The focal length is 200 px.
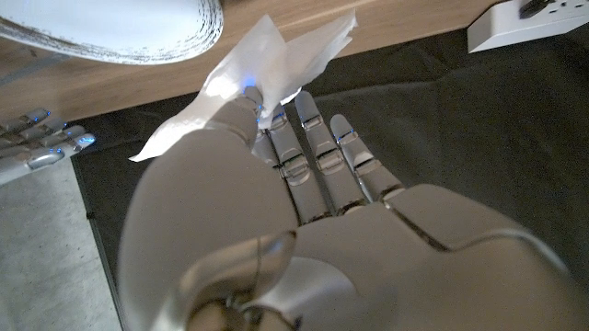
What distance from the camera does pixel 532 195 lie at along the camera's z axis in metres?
0.452

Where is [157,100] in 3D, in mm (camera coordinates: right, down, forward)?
(-385, -188, 596)

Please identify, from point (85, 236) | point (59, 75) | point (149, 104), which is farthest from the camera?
point (85, 236)

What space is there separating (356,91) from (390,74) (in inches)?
2.93

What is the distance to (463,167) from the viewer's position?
46.2 centimetres

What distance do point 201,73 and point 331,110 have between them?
0.299m

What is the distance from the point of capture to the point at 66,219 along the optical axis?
802mm

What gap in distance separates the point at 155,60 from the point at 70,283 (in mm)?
997

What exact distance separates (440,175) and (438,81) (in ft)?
0.612

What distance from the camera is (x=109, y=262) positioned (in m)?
0.818

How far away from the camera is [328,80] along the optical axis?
0.451 m

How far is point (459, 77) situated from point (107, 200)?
43.77 inches

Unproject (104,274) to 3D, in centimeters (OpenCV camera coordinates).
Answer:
(-76.0, 39.0, 83.9)

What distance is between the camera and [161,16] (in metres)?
0.259

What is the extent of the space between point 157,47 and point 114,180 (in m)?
0.608

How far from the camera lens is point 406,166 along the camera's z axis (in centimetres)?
45.2

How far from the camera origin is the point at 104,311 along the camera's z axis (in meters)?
0.852

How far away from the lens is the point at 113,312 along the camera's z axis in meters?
0.857

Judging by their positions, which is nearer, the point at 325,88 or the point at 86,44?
the point at 86,44

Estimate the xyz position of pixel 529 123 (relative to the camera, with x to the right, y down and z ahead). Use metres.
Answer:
(0.502, -0.091, 0.430)

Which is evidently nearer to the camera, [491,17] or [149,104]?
[491,17]

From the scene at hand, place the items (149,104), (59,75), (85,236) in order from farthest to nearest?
1. (85,236)
2. (149,104)
3. (59,75)
